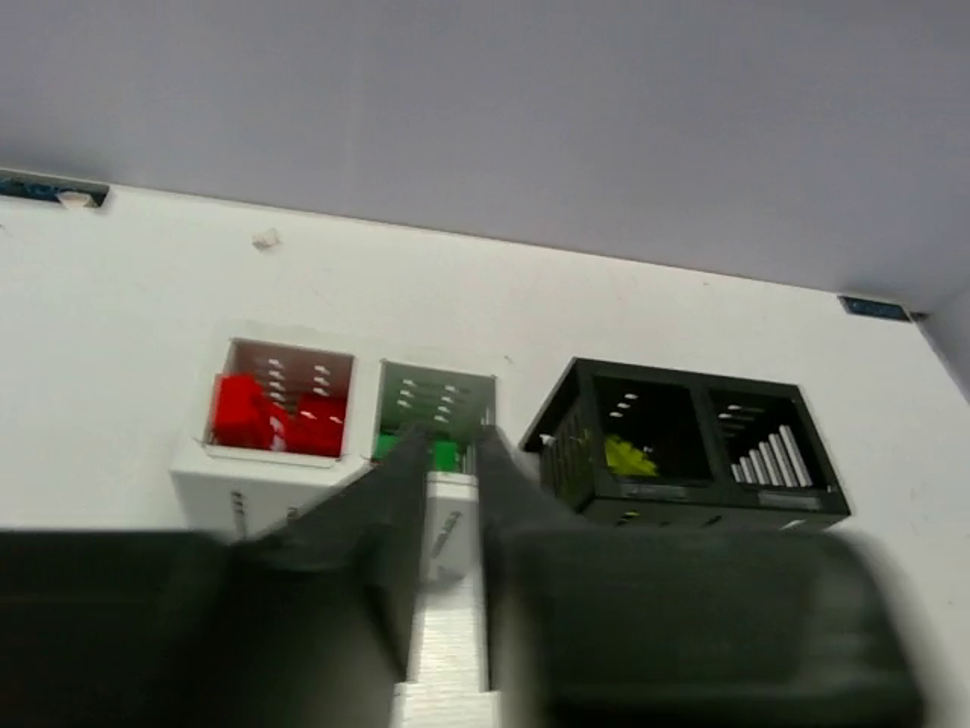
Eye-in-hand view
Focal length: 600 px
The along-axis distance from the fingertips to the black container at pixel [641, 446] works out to 17.5 centimetres.
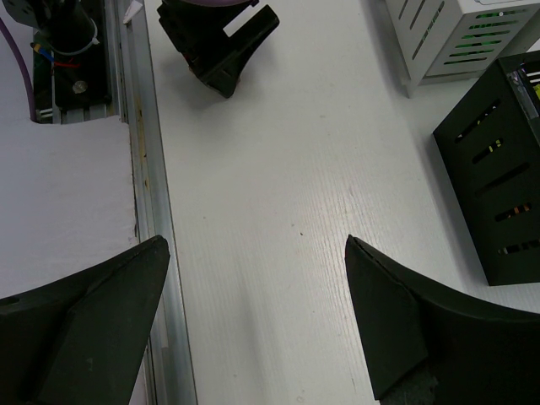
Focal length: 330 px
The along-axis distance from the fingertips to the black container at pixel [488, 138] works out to 16.5 centimetres.
